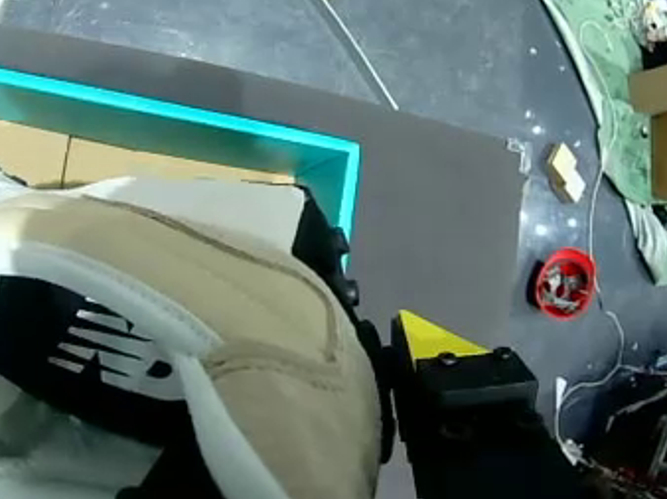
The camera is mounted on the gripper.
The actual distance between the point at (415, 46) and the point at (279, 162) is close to 1146mm.
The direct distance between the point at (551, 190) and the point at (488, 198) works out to 1238mm.
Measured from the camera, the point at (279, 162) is 308mm away.
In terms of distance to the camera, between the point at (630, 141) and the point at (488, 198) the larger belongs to the point at (630, 141).
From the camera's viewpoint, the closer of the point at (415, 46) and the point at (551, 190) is the point at (415, 46).
